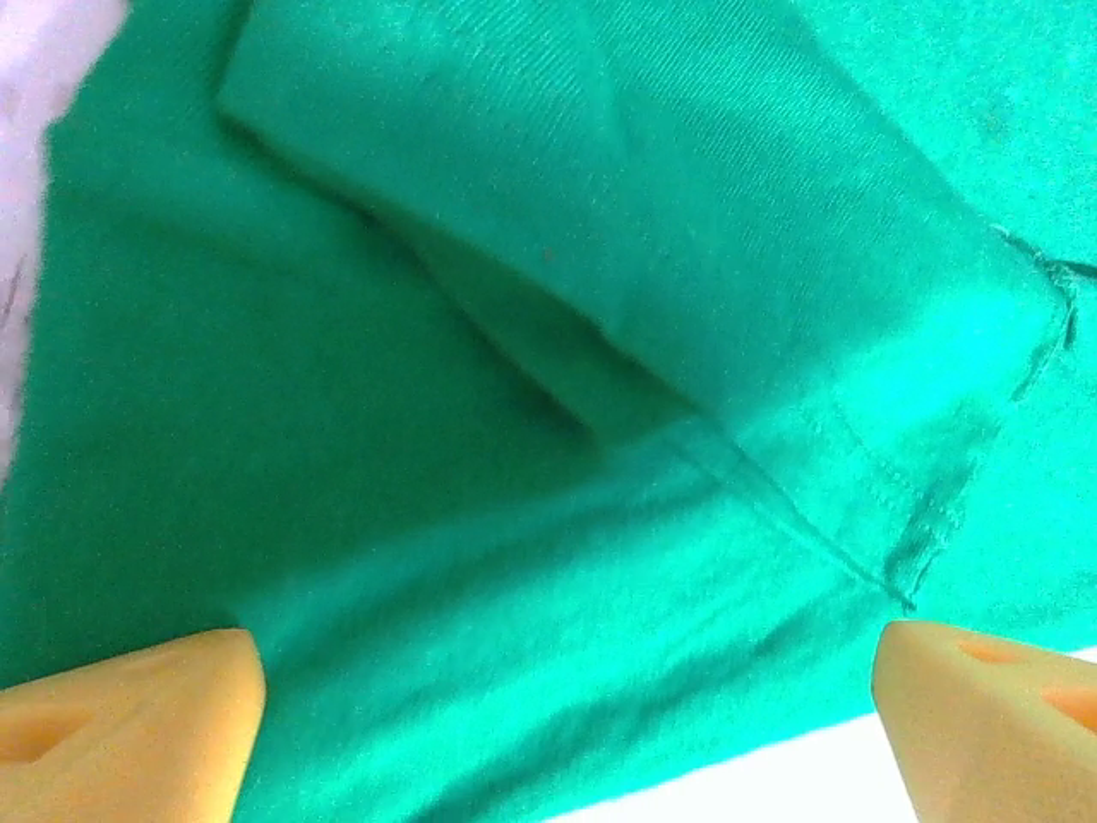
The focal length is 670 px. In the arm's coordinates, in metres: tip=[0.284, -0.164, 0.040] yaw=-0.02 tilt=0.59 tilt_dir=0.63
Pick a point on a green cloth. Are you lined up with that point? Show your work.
Green cloth: pixel (542, 364)
Going straight down, the gripper lands at: (514, 611)
Error right in the picture ≈ 0.006 m
Error up in the picture ≈ 0.040 m
Picture right, in the arm's axes = (cos(yaw), sin(yaw)) = (cos(-0.02), sin(-0.02)) = (1.000, -0.020)
Picture up, in the arm's axes = (-sin(yaw), cos(yaw)) = (0.020, 1.000)
Move = error right × picture right + error up × picture up = 0.006 × (1.000, -0.020) + 0.040 × (0.020, 1.000) = (0.007, 0.040) m
Goal = tip + move = (0.284, -0.164) + (0.007, 0.040) = (0.291, -0.124) m
Distance to move = √(0.007² + 0.040²) = 0.041 m
Lined up (within 0.02 m)? 0.041 ≥ 0.02, so no
